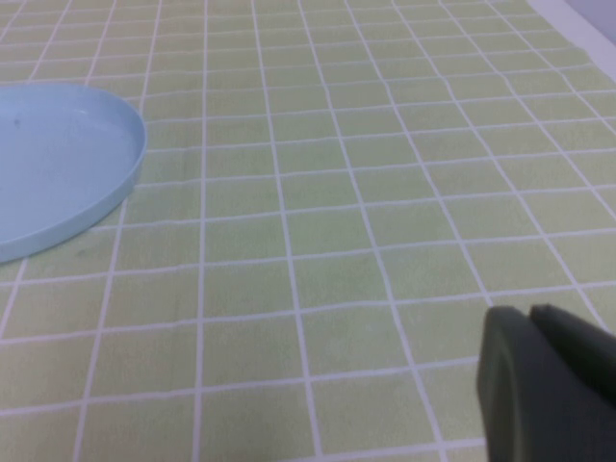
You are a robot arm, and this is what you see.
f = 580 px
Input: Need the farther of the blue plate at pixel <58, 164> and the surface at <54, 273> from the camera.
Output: The blue plate at pixel <58, 164>, it's more distant.
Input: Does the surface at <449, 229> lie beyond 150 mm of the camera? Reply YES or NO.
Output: YES
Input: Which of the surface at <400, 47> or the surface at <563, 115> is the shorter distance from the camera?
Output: The closer one is the surface at <563, 115>.
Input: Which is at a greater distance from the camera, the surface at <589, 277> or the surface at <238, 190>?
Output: The surface at <238, 190> is farther.
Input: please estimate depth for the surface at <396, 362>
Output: Roughly 286 mm from the viewpoint.
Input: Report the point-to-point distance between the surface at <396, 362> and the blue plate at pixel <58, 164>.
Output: 285 mm
